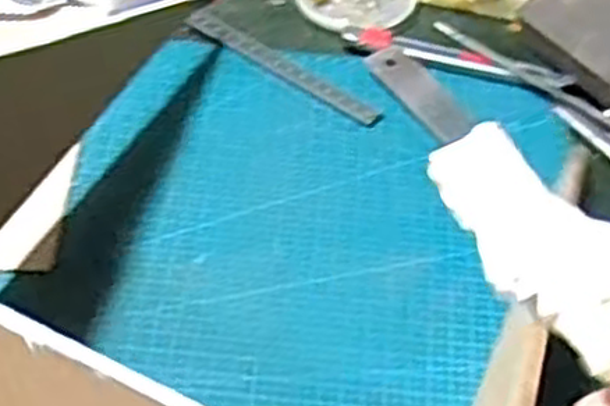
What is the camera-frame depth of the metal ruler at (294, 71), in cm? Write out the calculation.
Edges: (191, 14), (380, 121)
Actual span across the line of sight ≈ 13.1 cm
Apparent span = √((380 − 191)² + (121 − 14)²) = 217 px
Focal length ≈ 960 px
Distance from the camera = focal length × actual span / apparent span = 960 × 13.1 / 217 = 58.0 cm
